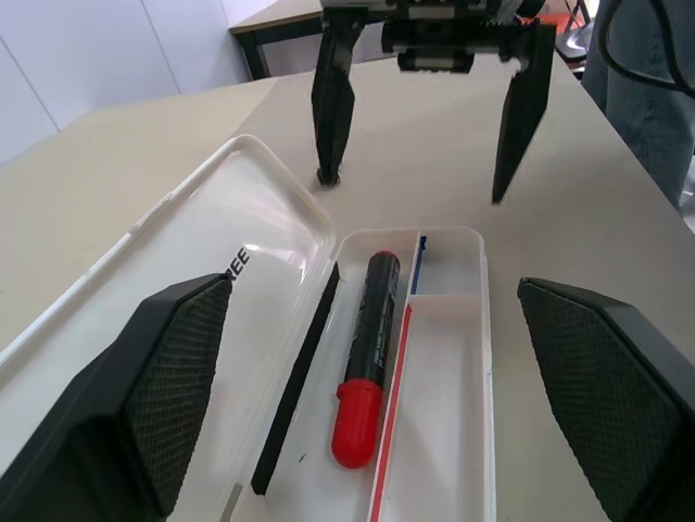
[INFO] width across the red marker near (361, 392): 0.6 inches.
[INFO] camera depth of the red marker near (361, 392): 7.0 inches.
